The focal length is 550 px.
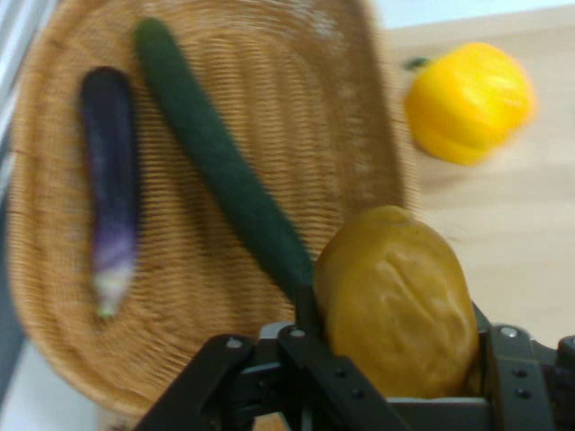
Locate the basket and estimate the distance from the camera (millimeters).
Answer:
(314, 107), 434 millimeters

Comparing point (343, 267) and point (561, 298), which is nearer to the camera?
point (343, 267)

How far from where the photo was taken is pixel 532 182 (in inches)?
15.62

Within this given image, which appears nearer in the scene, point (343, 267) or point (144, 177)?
point (343, 267)

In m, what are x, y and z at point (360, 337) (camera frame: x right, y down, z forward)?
(0.018, 0.031, 0.139)

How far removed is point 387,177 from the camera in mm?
367

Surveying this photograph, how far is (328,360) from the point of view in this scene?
117 mm

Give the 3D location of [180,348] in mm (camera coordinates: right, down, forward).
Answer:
(-75, 93, 385)

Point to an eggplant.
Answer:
[111,179]

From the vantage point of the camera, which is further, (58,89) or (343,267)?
(58,89)

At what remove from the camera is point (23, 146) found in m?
0.39

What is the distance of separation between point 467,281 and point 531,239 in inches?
2.10

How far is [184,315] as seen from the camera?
396mm

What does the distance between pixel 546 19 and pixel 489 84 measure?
0.12 meters

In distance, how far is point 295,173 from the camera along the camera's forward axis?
419 mm

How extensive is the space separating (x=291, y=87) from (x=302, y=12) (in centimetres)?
6.6

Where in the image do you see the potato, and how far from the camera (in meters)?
[395, 301], 0.139 meters

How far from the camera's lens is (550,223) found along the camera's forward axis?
386 millimetres

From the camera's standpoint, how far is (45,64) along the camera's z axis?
42.1 centimetres

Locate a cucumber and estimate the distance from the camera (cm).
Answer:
(220,155), 37.8 cm

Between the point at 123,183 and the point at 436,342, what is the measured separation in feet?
1.06
